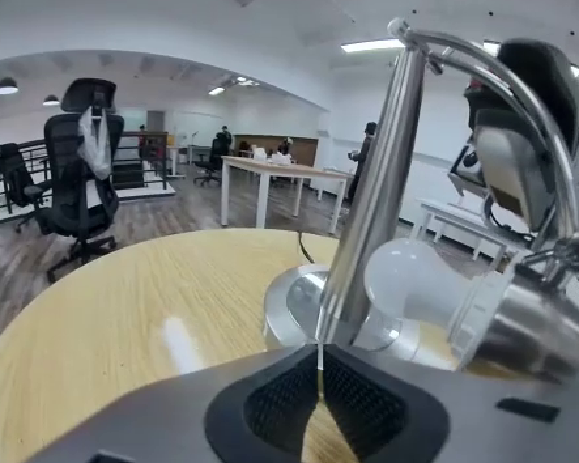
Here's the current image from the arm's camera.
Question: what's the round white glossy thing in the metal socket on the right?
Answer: It's a light bulb.

Question: Estimate how far the surface at 369,71 lies from the pole located at 370,173 in the physical scene. I need it in feet. Roughly is fine. Just the number.
Answer: 17

Question: does the surface at 369,71 exceed 7.4 ft in distance from the camera
Answer: Yep.

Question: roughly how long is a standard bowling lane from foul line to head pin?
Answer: 60 feet, about 18.3 m

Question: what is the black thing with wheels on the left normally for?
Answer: Sitting at a desk

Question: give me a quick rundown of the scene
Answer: The gripper is over a light wood table, right next to a silver desk lamp with a white bulb. Behind it is an open office-like room with a wood-look floor, white walls, tables and black chairs. A few people are in the background.

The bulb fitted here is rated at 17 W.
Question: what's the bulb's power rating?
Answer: The bulb is rated at 17 W.

